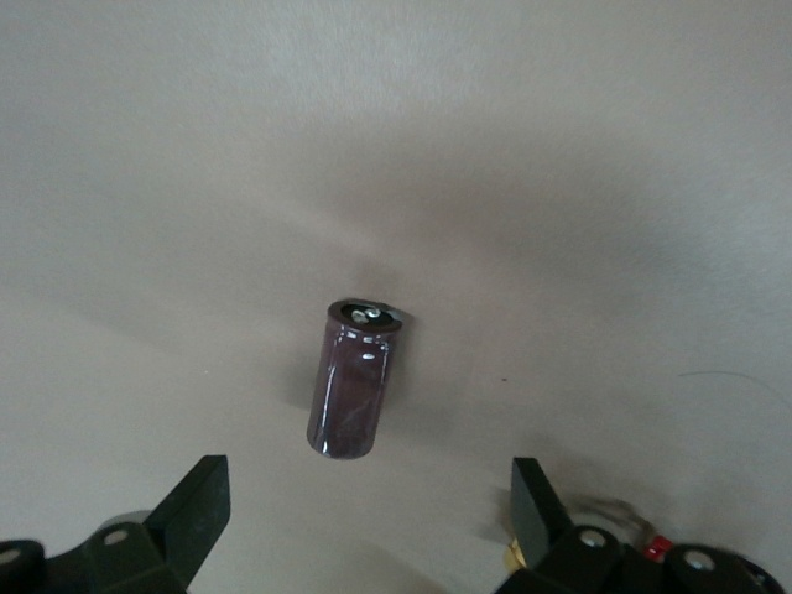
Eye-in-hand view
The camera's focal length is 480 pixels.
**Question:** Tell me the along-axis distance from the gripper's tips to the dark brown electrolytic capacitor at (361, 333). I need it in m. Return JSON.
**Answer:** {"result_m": 0.024}

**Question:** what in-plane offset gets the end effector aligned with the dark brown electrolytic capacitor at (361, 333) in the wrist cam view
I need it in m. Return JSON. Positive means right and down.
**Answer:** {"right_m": -0.004, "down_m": -0.048}

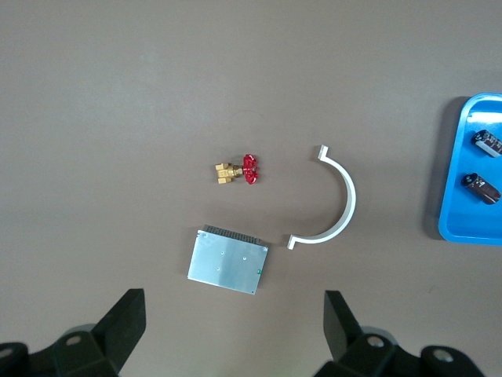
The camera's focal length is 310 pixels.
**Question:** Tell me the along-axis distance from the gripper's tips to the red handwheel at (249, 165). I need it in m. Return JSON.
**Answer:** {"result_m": 0.359}

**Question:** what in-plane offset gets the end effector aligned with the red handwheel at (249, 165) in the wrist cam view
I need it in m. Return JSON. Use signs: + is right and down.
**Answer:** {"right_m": 0.003, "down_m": -0.076}

